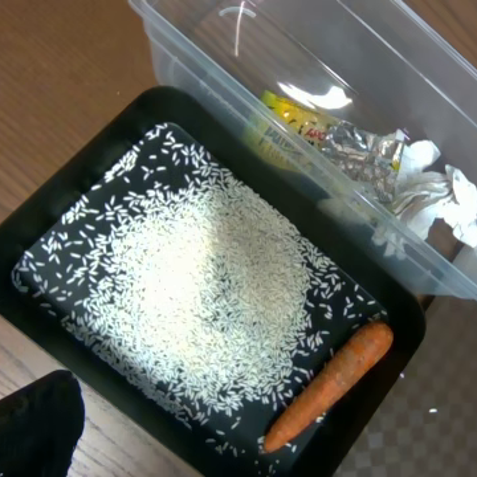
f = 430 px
The lateral move that lines the hand up with the black tray at (163, 105) is 0.089 metres to the left.
Relative to the gripper, the carrot at (361, 353) is on the right.
Measured along the approach axis, the fingertips are short of the carrot at (361, 353) by 0.180 metres.
On the wrist cam picture, the black tray at (163, 105) is away from where the fingers aim, vertically, by 0.021 metres up.
The along-axis distance from the fingertips to the black tray at (163, 105) works out to 0.261 metres.
